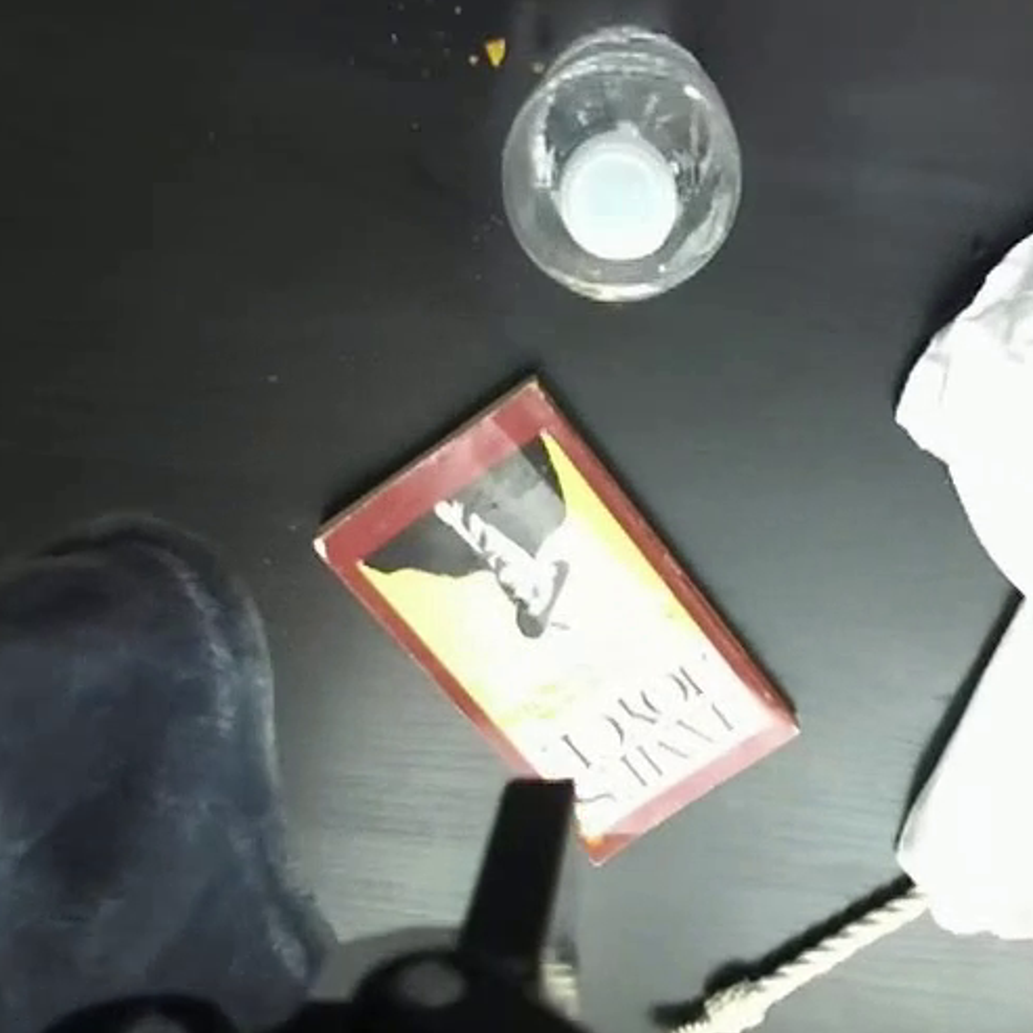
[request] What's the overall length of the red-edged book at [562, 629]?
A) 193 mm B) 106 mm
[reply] A
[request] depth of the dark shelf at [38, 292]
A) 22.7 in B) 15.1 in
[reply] A
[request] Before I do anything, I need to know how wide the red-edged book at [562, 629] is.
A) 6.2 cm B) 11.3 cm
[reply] B
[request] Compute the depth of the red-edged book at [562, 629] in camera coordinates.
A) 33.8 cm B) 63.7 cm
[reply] B
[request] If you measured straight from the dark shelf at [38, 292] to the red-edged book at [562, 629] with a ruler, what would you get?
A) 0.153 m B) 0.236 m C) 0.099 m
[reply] B
